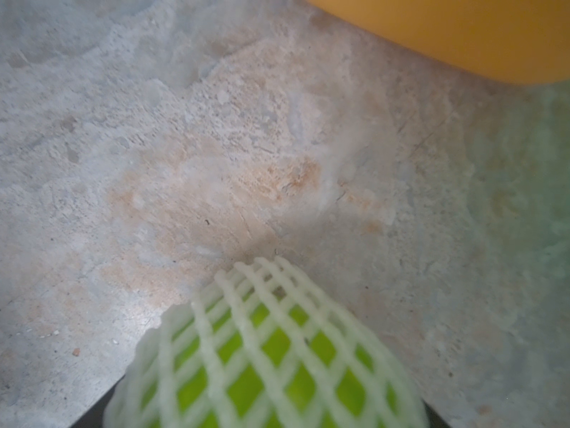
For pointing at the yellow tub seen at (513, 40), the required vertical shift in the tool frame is up.
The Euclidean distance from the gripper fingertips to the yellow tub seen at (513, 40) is 13 centimetres.
